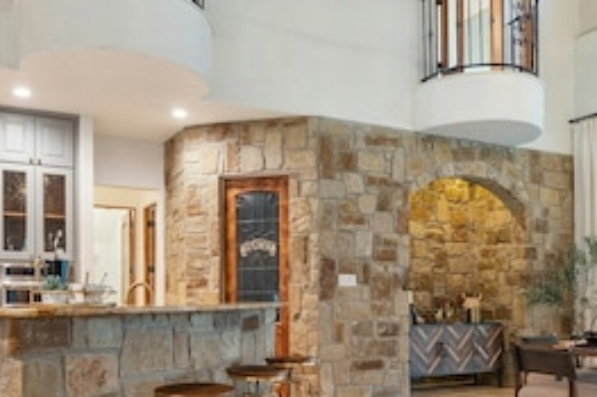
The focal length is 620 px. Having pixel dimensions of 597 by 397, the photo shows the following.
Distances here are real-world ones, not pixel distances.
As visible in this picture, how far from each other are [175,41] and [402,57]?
297cm

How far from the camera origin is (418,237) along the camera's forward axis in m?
8.41

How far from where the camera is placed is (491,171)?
7.41 m

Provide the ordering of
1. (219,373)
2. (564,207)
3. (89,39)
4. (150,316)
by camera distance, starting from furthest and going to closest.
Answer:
1. (564,207)
2. (89,39)
3. (219,373)
4. (150,316)

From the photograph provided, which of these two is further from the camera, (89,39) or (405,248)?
(405,248)

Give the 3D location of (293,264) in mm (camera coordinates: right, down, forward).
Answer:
(-54, 685, 6191)

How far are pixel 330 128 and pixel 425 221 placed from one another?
2708 mm

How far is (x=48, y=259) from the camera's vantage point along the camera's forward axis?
312 cm

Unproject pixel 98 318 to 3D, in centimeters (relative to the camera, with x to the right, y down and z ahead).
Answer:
(-87, 52, 259)

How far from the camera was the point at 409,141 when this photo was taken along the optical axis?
6.88 metres

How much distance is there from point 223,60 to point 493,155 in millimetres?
3437

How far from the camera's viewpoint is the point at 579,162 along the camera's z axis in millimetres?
7925

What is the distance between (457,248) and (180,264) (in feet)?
13.3

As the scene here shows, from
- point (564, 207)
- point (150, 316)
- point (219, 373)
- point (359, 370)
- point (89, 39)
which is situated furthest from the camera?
point (564, 207)

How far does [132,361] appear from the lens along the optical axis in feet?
9.32

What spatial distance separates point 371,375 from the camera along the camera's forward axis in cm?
622

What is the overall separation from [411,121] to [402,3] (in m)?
1.23

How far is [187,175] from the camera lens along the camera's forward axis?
6.55m

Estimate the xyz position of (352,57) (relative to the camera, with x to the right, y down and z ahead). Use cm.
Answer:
(54, -137, 665)

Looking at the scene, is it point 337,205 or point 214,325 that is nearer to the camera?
point 214,325

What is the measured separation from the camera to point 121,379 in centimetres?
276

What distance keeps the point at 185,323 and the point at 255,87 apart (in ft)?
10.4

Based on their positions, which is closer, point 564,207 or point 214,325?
point 214,325
